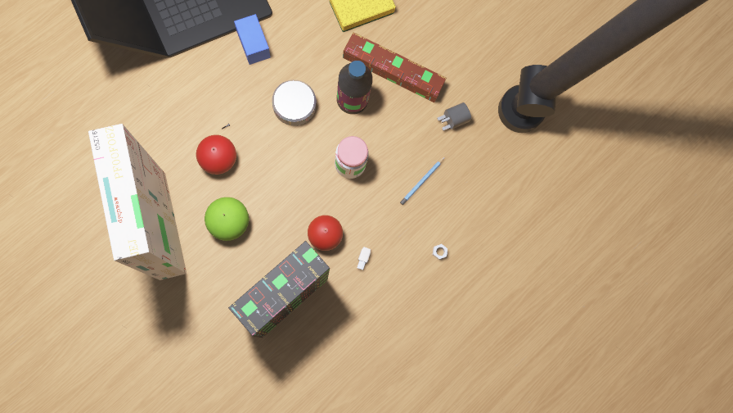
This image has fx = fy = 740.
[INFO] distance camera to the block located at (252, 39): 1.4 m
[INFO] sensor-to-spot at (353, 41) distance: 1.4 m
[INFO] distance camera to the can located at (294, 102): 1.4 m
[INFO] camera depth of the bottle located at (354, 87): 1.3 m
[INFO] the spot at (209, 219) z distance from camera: 1.3 m
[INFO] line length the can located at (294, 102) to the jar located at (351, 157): 0.2 m
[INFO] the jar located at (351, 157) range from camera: 1.3 m
